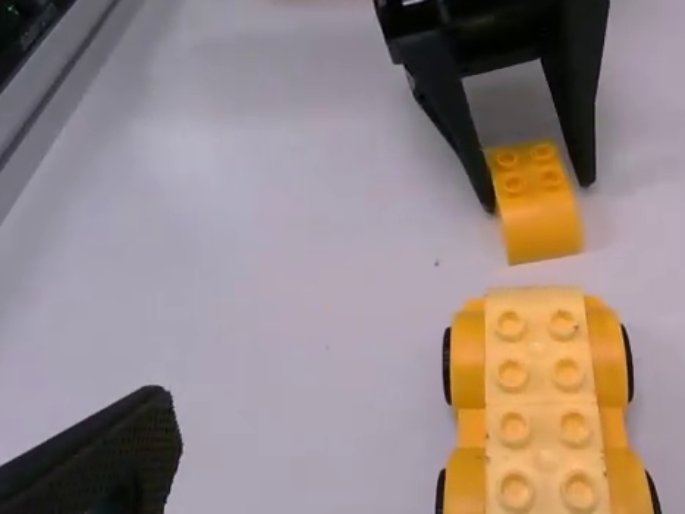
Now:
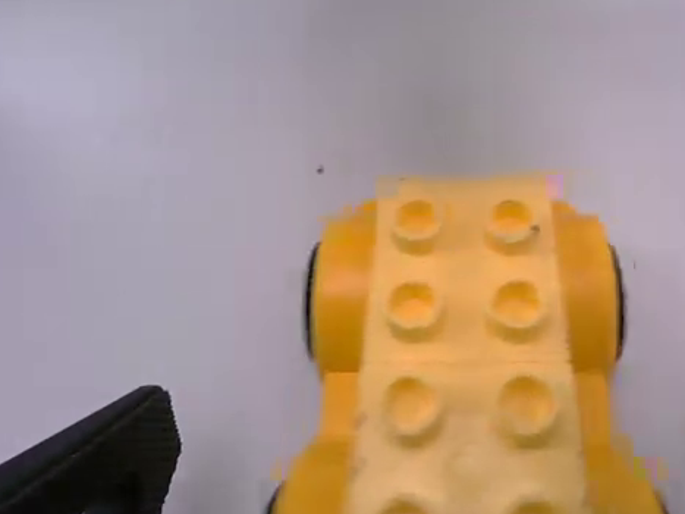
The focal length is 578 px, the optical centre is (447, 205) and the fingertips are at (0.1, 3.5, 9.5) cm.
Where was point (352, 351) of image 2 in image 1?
[478, 397]
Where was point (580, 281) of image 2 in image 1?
[602, 353]
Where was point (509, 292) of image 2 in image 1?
[563, 365]
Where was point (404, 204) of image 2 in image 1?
[501, 313]
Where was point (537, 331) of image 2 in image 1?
[578, 386]
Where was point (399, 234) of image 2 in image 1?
[500, 331]
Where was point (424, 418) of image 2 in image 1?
[521, 434]
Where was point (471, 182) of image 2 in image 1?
[537, 297]
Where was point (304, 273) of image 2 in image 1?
[441, 346]
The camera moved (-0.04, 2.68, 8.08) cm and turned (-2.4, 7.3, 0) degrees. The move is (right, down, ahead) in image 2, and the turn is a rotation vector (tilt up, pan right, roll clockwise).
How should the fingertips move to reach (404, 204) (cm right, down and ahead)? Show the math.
Same point in image 1: (501, 313)
Lens distortion: small
With the camera's turn undone = (501, 313) rotated by (2.4, -7.3, 0) degrees = (427, 288)
Parallax in y = 288 - 204 = 84 px
Pixels from centre = 288 - 205 = 83 px
Depth = (focal length * move down - pixels from centre * move ahead) / parallax = (578 * 2.68 - 83 * 8.08) / 84 = (1549.04 - 670.64) / 84 = 878.4 / 84 = 10.5 cm
Right of the camera = (x - centre x) * depth / focal length = (404 - 447) * 10.5 / 578 = -0.8 cm
Down from the camera = (y - centre y) * depth / focal length = (204 - 205) * 10.5 / 578 = 0.0 cm
From the fingertips = (right, down, depth) - fingertips = (-0.8, 0.0, 10.5) - (0.1, 3.5, 9.5) = (-0.9, -3.5, 1.0) cm
If I closed now, would that point be between the fingertips? no
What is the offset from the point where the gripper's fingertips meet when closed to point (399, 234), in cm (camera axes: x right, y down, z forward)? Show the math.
Same point in image 1: (500, 331)
Lens distortion: small
With the camera's turn undone = (500, 331) rotated by (2.4, -7.3, 0) degrees = (426, 305)
Parallax in y = 305 - 234 = 71 px
Pixels from centre = 305 - 205 = 100 px
Depth = (focal length * move down - pixels from centre * move ahead) / parallax = (578 * 2.68 - 100 * 8.08) / 71 = (1549.04 - 808) / 71 = 741.04 / 71 = 10.4 cm
Right of the camera = (x - centre x) * depth / focal length = (399 - 447) * 10.4 / 578 = -0.9 cm
Down from the camera = (y - centre y) * depth / focal length = (234 - 205) * 10.4 / 578 = 0.5 cm
From the fingertips = (right, down, depth) - fingertips = (-0.9, 0.5, 10.4) - (0.1, 3.5, 9.5) = (-1.0, -3.0, 0.9) cm
If I closed now, would that point be between the fingertips? no
